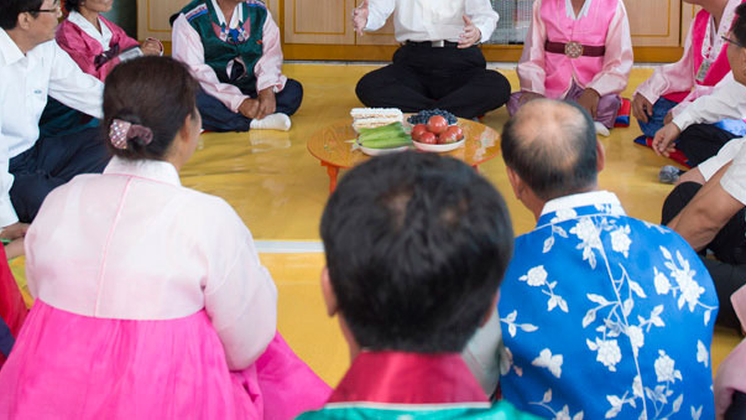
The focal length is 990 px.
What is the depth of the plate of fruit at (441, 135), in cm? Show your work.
Edges: (409, 133), (464, 133)
True size: about 19.7 cm
Size in pixels = 464 - 409 = 55 px
Depth = focal length * true size / size in pixels = 990 * 19.7 / 55 = 354.6 cm
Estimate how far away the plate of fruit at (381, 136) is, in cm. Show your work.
Edges: (356, 145), (410, 133)
True size: about 20.2 cm
Size in pixels = sqrt((410 - 356)^2 + (145 - 133)^2) = 55 px
Depth = focal length * true size / size in pixels = 990 * 20.2 / 55 = 363.6 cm
